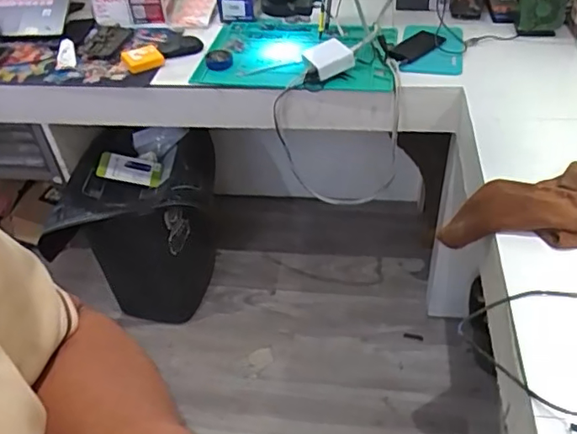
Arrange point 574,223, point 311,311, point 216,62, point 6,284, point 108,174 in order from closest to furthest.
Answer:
point 6,284 → point 574,223 → point 216,62 → point 108,174 → point 311,311

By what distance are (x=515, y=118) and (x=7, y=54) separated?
3.655ft

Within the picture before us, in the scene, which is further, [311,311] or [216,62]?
[311,311]

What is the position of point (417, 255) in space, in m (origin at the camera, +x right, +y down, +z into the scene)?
(0.414, 0.122, 1.764)

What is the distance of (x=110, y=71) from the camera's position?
3.864 ft

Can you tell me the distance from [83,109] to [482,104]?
83.7 cm

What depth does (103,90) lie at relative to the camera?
117.0 centimetres

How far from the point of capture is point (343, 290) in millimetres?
1748

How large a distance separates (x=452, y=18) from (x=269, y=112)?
0.516 metres

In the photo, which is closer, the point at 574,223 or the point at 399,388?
the point at 574,223

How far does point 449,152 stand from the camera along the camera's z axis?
1.189m

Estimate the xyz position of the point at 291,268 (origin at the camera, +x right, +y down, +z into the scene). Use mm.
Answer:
(12, 164, 1813)

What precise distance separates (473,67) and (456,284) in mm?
679

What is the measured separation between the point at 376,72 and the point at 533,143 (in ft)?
1.126

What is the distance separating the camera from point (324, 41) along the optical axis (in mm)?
1191

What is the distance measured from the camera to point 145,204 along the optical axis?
133.7 centimetres

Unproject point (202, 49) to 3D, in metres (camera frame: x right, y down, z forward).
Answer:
(-0.195, -0.381, 1.235)

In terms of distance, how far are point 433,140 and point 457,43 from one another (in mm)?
474

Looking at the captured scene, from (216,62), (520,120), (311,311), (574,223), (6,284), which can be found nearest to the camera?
(6,284)

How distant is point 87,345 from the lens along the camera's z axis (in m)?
0.339

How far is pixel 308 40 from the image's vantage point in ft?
4.061

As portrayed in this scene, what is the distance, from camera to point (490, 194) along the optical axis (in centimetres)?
85.8

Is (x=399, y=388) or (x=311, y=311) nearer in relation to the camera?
(x=399, y=388)
